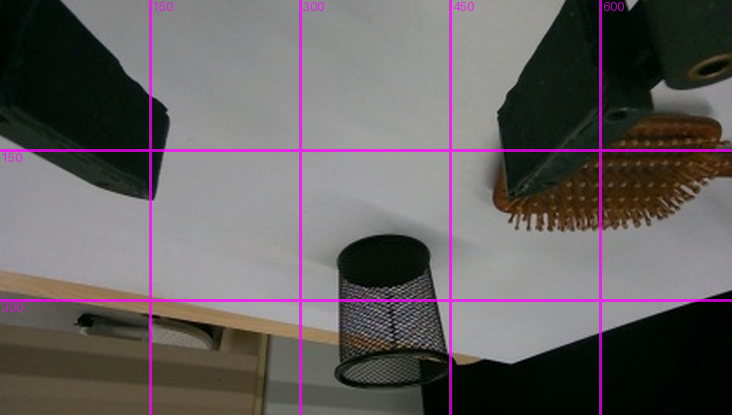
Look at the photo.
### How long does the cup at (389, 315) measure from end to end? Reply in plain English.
Measured end to end, the cup at (389, 315) is approximately 12.6 cm.

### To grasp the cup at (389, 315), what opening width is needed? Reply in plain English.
The physical width of the cup at (389, 315) comes out to 7.6 cm.

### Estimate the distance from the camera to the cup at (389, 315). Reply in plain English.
The distance between the lens and the cup at (389, 315) is 26.5 cm.

